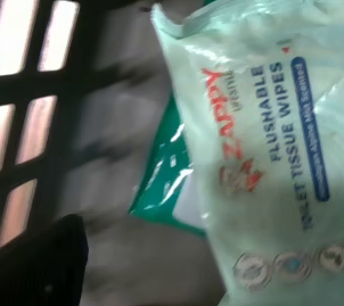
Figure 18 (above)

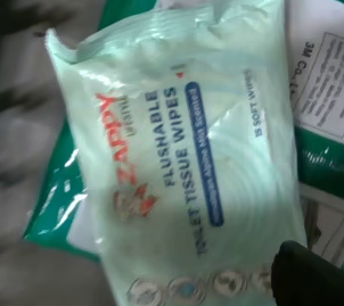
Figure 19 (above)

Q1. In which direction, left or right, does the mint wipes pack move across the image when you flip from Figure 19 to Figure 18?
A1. right

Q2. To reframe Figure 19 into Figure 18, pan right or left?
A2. left

